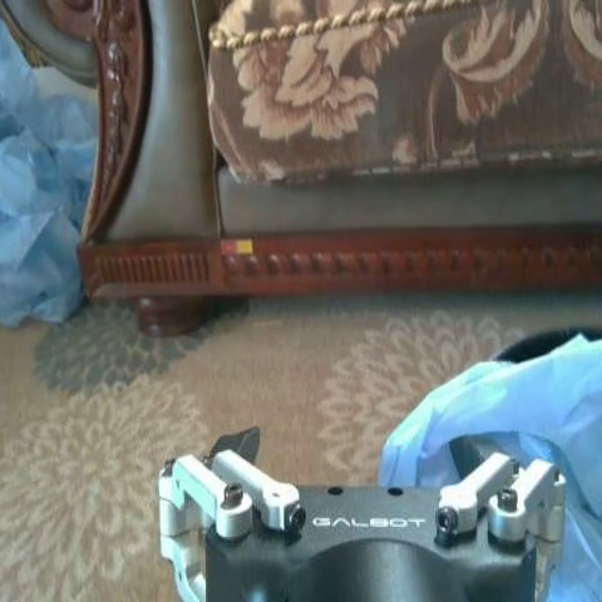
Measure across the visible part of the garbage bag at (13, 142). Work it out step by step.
Real size ~ 66.6 cm
Endpoints: (13, 40), (13, 325)
Size in the image = 325 - 40 = 285 px
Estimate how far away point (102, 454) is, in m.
0.595
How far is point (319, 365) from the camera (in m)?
0.728
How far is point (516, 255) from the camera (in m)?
0.700
